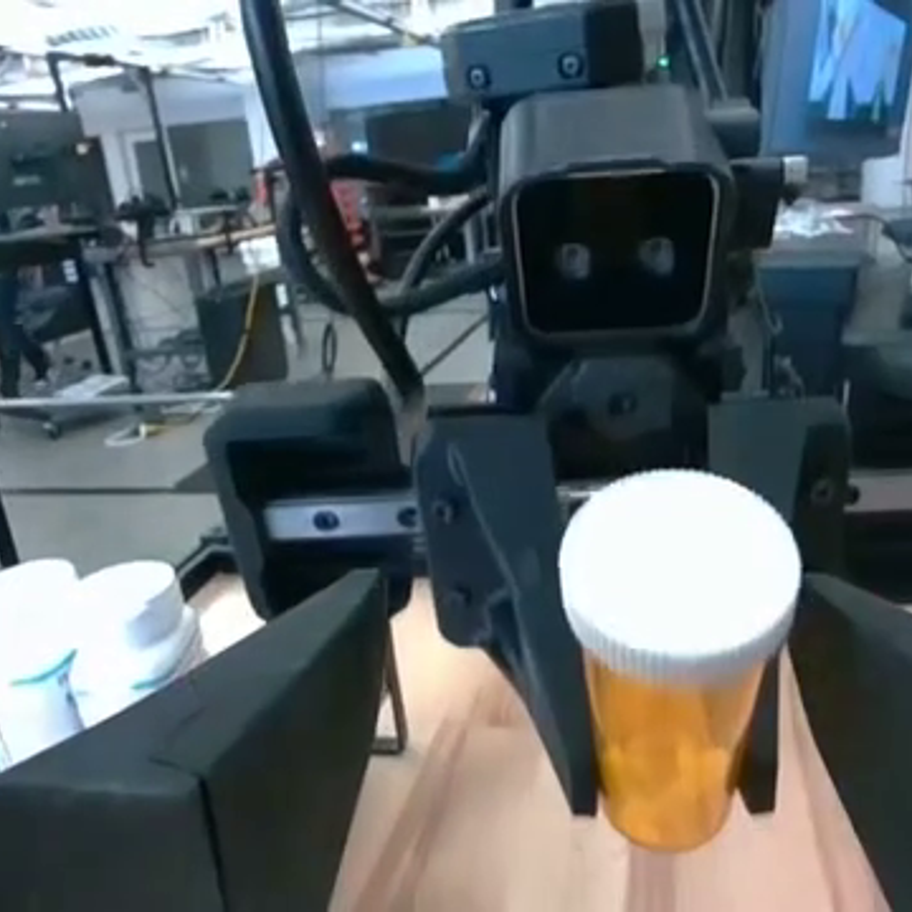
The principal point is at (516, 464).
Could you estimate how far the white bottle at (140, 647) is from the gripper's fingertips in each direction? Please give signed x, y, z in cm, where the axes are x right, y down, z forward.
=> -14.8, 4.9, 19.1
